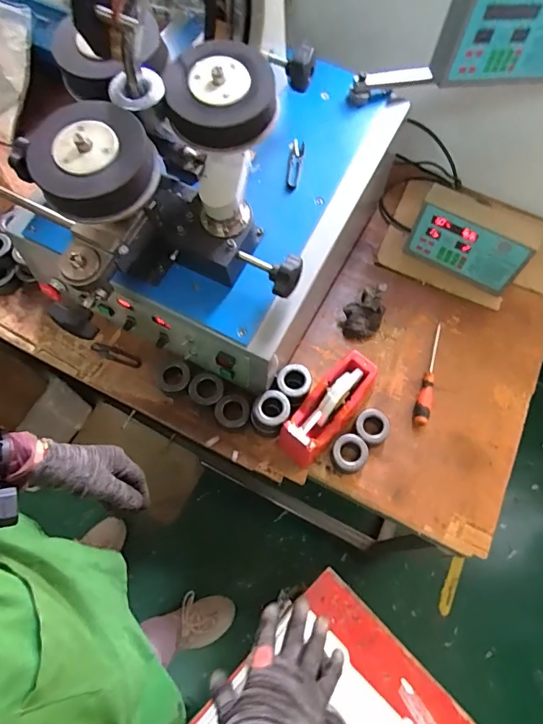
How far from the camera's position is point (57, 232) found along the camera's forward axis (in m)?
0.74

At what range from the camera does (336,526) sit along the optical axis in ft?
4.33

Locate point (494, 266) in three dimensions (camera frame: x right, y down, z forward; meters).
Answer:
(0.448, -0.192, 0.879)

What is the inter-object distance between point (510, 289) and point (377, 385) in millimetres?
388

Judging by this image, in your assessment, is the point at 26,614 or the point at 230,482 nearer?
the point at 26,614

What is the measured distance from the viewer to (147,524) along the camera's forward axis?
1.30 metres

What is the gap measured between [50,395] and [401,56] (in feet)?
3.76

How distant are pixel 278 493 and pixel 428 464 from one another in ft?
2.20

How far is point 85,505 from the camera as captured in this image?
4.484ft

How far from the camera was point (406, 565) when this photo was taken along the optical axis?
130.5 cm

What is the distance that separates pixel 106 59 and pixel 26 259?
1.374 feet

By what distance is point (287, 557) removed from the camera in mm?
1287

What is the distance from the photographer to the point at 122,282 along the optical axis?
0.72 m

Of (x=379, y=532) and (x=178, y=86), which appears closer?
(x=178, y=86)

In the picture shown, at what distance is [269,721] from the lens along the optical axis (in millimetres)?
420

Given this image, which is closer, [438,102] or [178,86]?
[178,86]

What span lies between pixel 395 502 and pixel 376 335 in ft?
1.05

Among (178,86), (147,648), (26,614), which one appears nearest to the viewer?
(26,614)

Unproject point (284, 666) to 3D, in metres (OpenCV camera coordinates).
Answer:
(0.015, 0.307, 0.465)

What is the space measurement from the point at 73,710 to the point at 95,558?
1.017ft

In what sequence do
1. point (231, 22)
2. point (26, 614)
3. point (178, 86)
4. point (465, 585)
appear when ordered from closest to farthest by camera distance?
point (26, 614), point (178, 86), point (231, 22), point (465, 585)

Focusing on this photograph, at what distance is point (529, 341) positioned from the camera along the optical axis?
87.8 cm

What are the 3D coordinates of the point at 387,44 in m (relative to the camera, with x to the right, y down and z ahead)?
(0.256, -0.692, 0.959)
